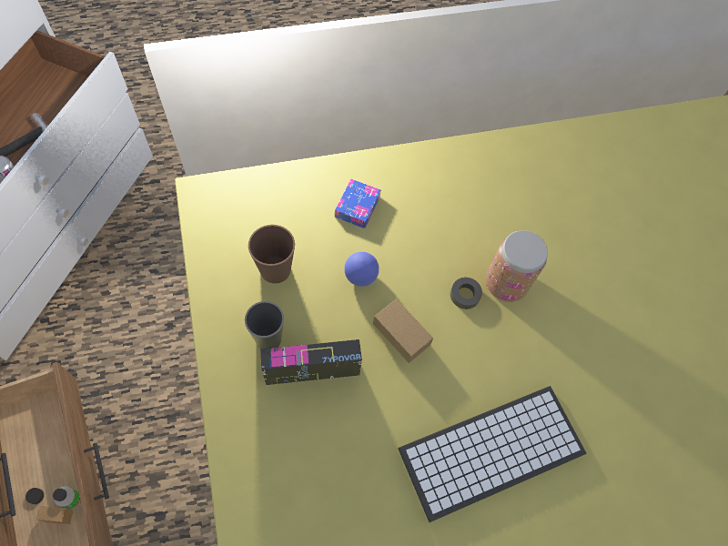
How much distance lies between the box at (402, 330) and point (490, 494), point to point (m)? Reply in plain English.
approx 0.32 m
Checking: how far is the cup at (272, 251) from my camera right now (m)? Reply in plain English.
Somewhere near 1.28 m.
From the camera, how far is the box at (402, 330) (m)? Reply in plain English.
Roughly 1.20 m from the viewpoint.
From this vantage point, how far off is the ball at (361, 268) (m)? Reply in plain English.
Estimated at 1.23 m.
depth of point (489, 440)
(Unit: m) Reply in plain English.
Roughly 1.15 m from the viewpoint.
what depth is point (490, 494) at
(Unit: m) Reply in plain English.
Depth: 1.11 m.
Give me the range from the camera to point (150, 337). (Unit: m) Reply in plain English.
I'd estimate 2.13 m.
